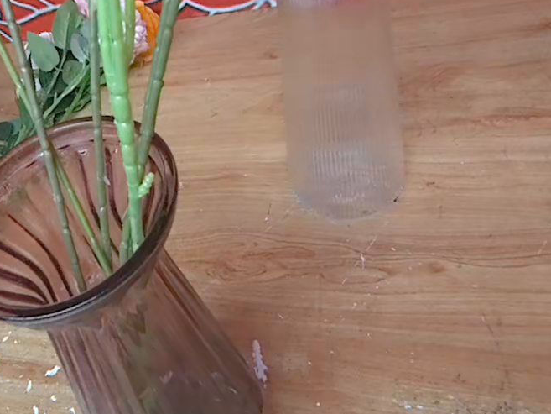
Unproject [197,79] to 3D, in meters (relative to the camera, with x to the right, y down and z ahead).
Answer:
(-0.088, -0.130, 0.604)

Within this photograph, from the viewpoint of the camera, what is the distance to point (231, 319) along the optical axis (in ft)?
1.378

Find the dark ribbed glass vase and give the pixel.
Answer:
(132, 344)

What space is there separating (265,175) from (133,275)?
0.323 metres

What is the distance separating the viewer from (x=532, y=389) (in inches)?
14.78

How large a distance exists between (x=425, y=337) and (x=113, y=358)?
0.229 metres

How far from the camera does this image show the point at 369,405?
1.233ft

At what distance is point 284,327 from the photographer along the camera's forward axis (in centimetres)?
41.4

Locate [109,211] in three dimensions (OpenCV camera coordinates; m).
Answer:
(-0.077, 0.002, 0.248)

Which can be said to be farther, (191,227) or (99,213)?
(191,227)

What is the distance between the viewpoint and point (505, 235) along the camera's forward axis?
44.1 centimetres

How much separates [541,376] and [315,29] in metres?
0.229

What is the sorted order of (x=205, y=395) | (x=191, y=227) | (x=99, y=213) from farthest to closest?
1. (x=191, y=227)
2. (x=205, y=395)
3. (x=99, y=213)

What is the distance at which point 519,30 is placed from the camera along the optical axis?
57.4cm

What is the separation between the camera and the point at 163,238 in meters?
0.197

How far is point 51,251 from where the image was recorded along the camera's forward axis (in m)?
0.251

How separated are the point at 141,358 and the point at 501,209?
30.4cm

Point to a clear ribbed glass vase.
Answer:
(340,75)
